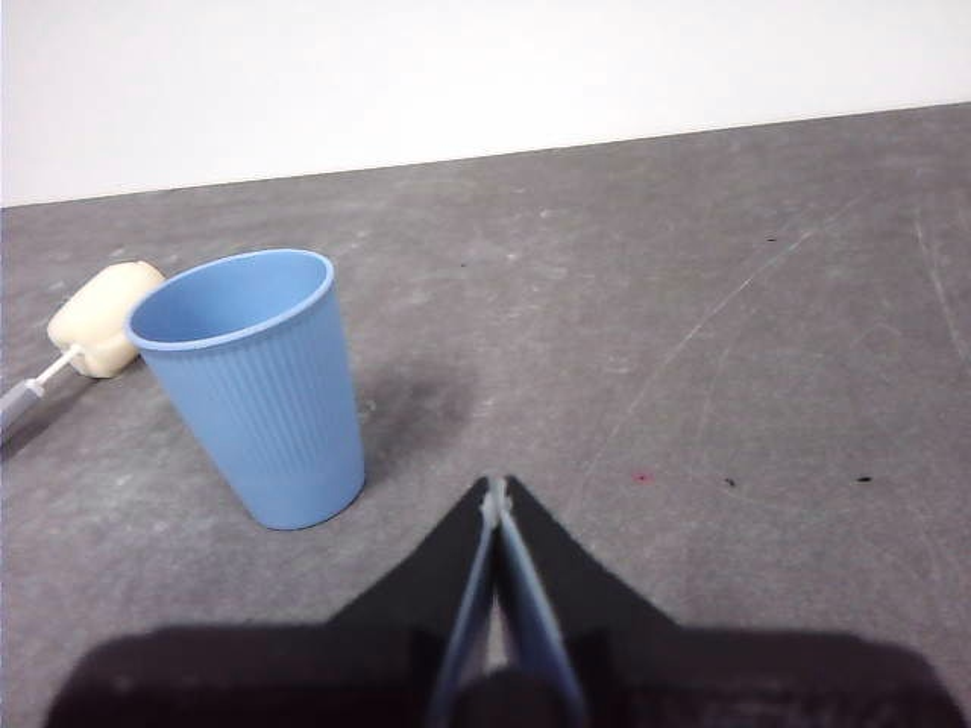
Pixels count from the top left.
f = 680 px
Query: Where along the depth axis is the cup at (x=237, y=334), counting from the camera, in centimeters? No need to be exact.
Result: 23 centimeters
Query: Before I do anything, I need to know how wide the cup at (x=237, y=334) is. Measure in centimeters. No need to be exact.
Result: 7 centimeters
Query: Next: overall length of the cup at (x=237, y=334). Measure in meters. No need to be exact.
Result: 0.12 meters
